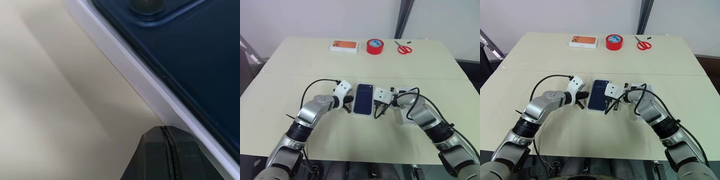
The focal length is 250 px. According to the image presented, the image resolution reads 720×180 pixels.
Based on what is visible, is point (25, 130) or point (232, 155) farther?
point (25, 130)

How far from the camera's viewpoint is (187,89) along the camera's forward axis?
8.8cm

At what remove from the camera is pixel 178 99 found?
0.291 ft

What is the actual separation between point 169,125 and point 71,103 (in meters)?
0.045

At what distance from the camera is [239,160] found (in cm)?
7.6

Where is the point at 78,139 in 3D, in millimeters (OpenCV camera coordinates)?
(-17, 21, 103)

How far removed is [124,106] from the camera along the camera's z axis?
111mm

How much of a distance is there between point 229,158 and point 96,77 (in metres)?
0.069

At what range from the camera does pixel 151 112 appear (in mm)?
109

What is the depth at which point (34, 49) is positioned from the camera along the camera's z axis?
5.01 inches

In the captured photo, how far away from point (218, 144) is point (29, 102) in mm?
81

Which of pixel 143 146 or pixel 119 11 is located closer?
pixel 143 146

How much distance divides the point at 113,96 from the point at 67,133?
26mm

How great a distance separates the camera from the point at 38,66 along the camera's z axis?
12.2 centimetres

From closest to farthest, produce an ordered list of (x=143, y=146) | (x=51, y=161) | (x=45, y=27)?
(x=143, y=146)
(x=51, y=161)
(x=45, y=27)

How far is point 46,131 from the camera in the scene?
0.106 m

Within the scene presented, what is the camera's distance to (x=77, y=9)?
0.118m

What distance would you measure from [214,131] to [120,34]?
54 mm

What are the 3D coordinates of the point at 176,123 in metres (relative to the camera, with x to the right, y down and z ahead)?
(0.021, 0.013, 0.090)

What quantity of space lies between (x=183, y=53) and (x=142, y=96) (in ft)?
0.079

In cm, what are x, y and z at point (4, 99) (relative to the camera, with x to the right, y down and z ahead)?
(-5.1, 0.5, 11.4)

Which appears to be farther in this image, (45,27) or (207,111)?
(45,27)

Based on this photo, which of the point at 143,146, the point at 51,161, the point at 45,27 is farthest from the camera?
the point at 45,27
